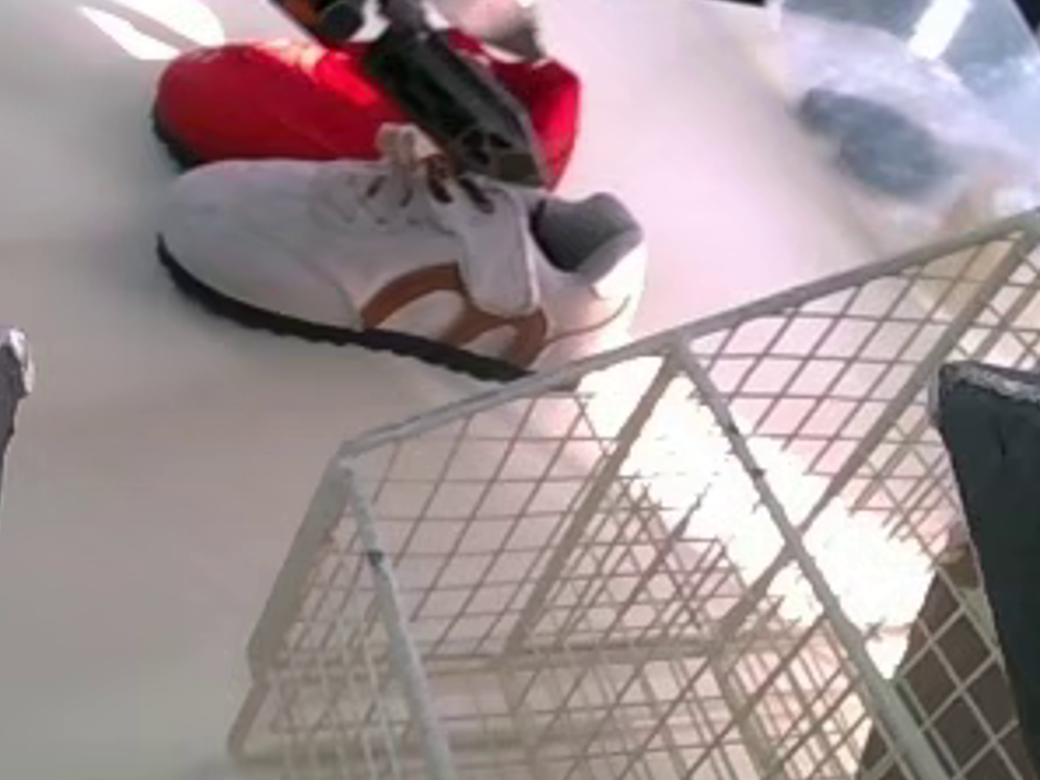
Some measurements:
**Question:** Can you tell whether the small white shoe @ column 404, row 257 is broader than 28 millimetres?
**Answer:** yes

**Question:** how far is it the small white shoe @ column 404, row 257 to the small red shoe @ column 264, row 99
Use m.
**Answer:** approx. 0.092 metres

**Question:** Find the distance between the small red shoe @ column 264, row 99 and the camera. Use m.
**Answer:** approx. 0.484 metres

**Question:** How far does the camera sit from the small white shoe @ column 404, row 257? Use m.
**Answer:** approx. 0.432 metres

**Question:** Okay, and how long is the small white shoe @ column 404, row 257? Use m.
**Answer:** approx. 0.156 metres

